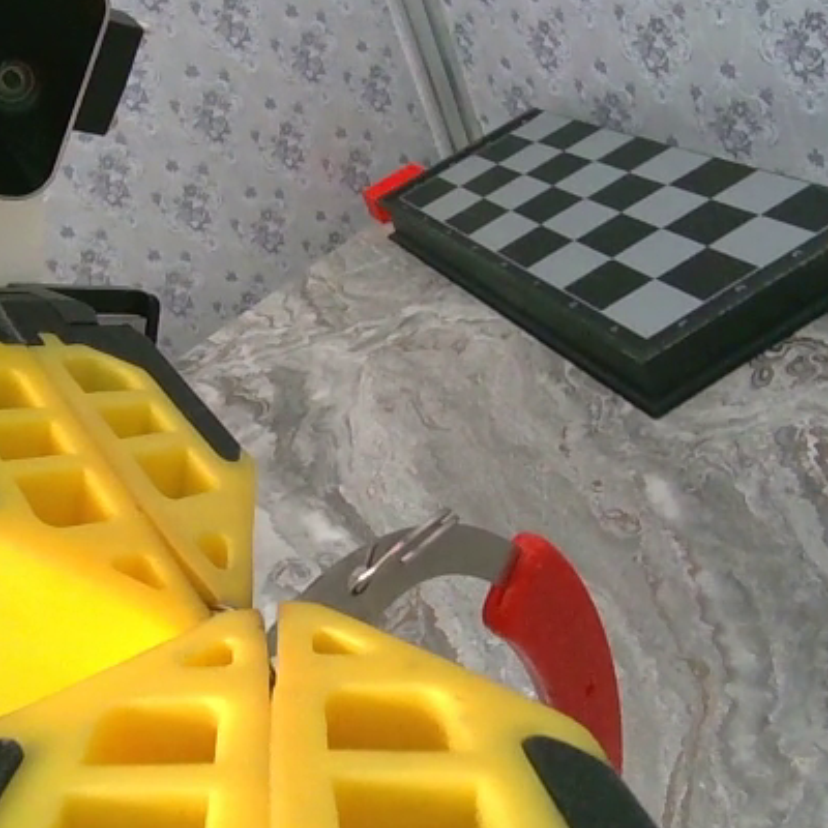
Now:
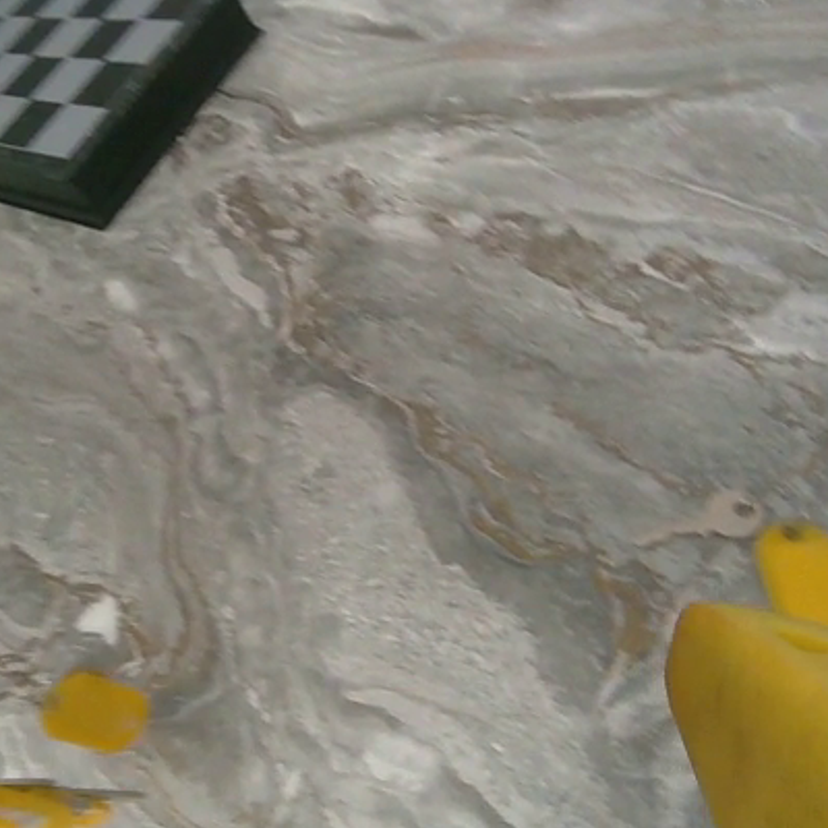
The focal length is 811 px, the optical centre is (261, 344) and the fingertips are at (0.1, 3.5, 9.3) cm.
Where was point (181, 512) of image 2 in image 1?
[696, 779]
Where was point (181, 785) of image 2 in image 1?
out of view
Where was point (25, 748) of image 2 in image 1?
out of view
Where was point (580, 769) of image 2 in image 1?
out of view
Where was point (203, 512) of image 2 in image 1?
[725, 794]
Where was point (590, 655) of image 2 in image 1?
out of view
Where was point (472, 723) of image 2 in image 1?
out of view
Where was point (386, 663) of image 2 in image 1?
out of view
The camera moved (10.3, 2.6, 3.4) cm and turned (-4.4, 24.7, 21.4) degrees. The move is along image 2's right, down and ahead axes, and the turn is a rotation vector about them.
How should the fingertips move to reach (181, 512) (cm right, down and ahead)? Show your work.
Same point in image 1: (696, 779)
Lens distortion: small
Corrected for the turn = (696, 779) rotated by (4.4, -24.7, -21.4) degrees = (404, 551)
Shift in x = 404 - 181 = 223 px
Pixels from centre = 404 - 261 = 143 px
Depth = (focal length · move right - pixels from centre · move ahead) / shift = (811 · 10.3 - 143 · 3.4) / 223 = (8353.3 - 486.2) / 223 = 7867.1 / 223 = 35.3 cm
Right of the camera = (x - centre x) · depth / focal length = (181 - 261) · 35.3 / 811 = -3.5 cm
Down from the camera = (y - centre y) · depth / focal length = (512 - 344) · 35.3 / 811 = 7.3 cm
From the fingertips = (right, down, depth) - fingertips = (-3.5, 7.3, 35.3) - (0.1, 3.5, 9.3) = (-3.6, 3.8, 26.0) cm
Would closing now pinch that exact spot? no
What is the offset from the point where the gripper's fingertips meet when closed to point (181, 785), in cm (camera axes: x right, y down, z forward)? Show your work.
Same point in image 1: out of view, so can't triangulate
Depth ≈ 27.7 cm
Right of the camera ≈ -2.8 cm
Down from the camera ≈ 15.2 cm
From the fingertips = (right, down, depth) - fingertips = (-2.8, 15.2, 27.7) - (0.1, 3.5, 9.3) = (-2.9, 11.7, 18.4) cm
Would closing now pinch that exact spot? no
